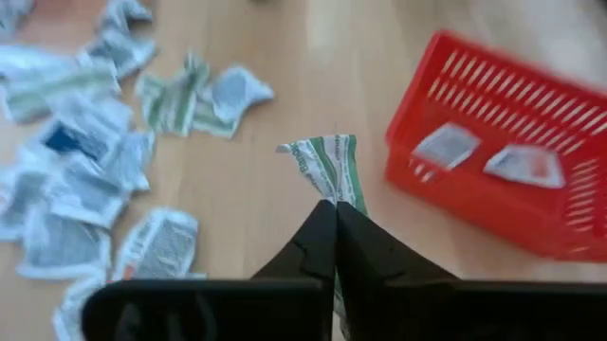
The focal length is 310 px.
Which side of the adhesive-bandage packet near x=237, y=90 is the midpoint between the adhesive-bandage packet near x=237, y=90 and the white printed packet near x=524, y=164, left or right?
right
Tearing strips off a print of this image starting at its bottom, which of the white printed packet near x=524, y=164 or the adhesive-bandage packet near x=237, y=90 is torn away first?
the white printed packet
An instruction says 'move ___ from the white printed packet near x=524, y=164 to reach the adhesive-bandage packet near x=237, y=90' in the camera's view. Which word would make it wrong, right or left?
right
Someone directly behind the camera, looking where it looks, wants to face the red basket near x=477, y=90. Should they turn right or left?
right
